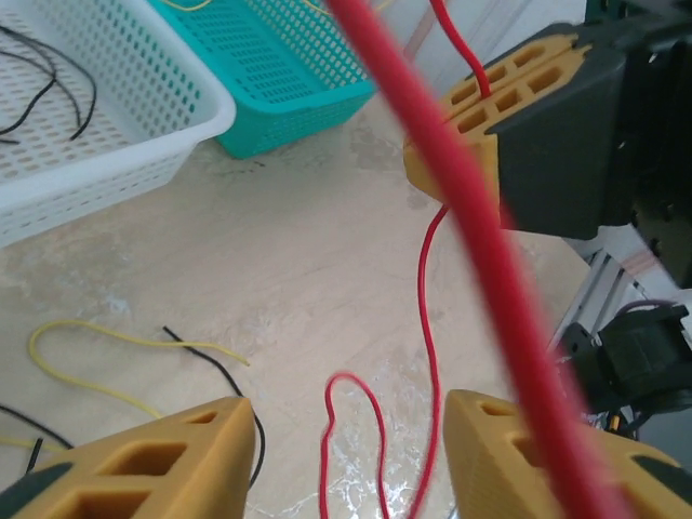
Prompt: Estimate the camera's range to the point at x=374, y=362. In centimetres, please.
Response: 39.7 centimetres

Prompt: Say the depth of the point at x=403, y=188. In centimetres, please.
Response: 55.5 centimetres

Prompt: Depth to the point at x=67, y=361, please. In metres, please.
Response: 0.293 metres

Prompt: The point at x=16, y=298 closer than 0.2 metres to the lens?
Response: no

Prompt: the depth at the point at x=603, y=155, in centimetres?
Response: 12.6 centimetres

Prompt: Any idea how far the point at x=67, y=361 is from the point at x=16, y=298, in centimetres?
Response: 6.0 centimetres

